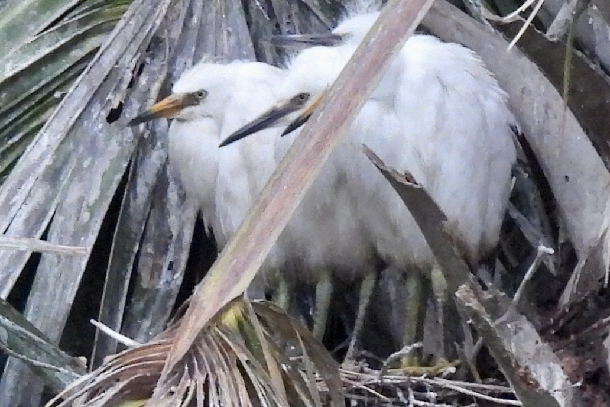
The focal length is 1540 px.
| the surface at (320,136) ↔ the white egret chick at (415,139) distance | 46.3cm |
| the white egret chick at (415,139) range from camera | 113.0cm |
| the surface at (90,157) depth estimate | 106.4cm |
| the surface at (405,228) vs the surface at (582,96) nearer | the surface at (582,96) |
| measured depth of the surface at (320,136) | 67.1cm |
